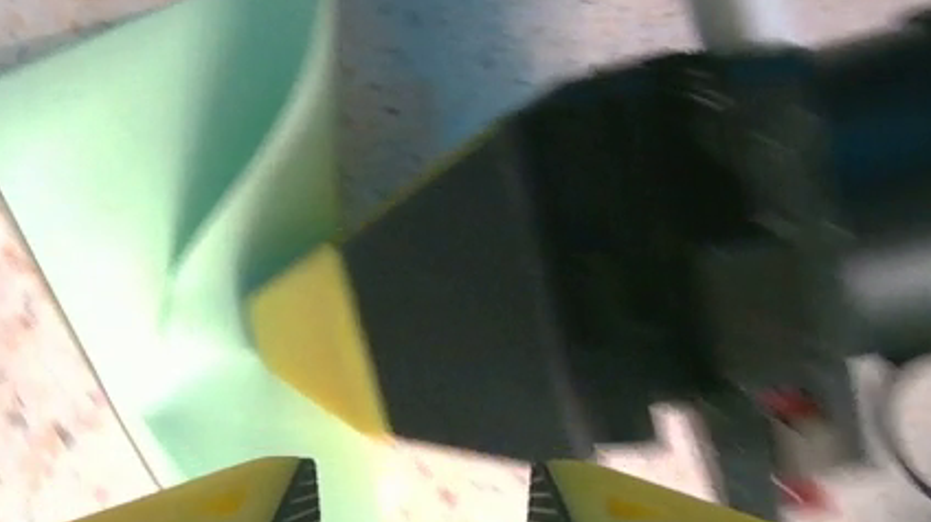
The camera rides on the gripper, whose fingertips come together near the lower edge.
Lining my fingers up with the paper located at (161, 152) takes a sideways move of 50 mm to the left.
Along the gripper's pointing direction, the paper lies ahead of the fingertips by 79 mm.
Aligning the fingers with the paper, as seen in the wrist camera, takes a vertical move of 5 mm up.
